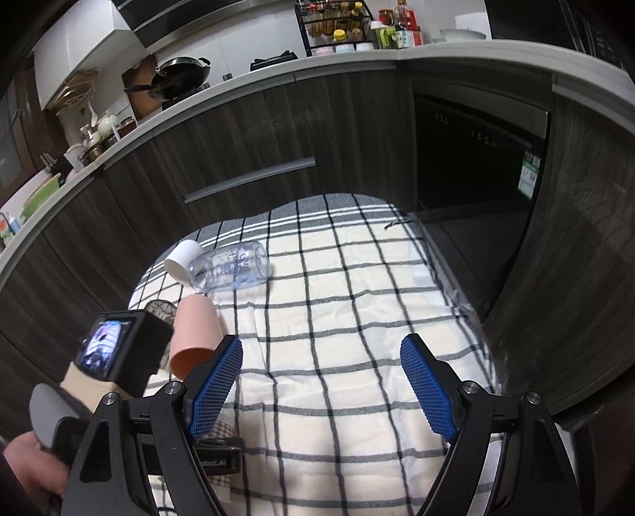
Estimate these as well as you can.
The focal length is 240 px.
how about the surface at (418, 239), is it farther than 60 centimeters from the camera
nope
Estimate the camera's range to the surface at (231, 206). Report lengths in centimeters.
100.0 centimeters
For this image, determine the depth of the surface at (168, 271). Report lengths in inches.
15.8 inches
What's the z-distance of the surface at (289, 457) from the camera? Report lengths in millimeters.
193 millimeters
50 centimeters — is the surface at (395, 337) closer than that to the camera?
yep
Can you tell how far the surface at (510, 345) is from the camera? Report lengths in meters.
0.459 meters
